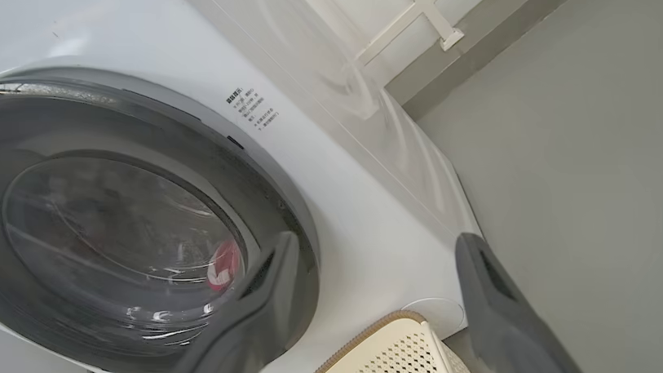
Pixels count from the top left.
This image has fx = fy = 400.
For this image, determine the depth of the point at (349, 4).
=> 1.362 meters
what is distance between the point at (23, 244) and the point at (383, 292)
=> 0.486 meters
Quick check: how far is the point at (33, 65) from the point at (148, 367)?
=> 0.453 meters
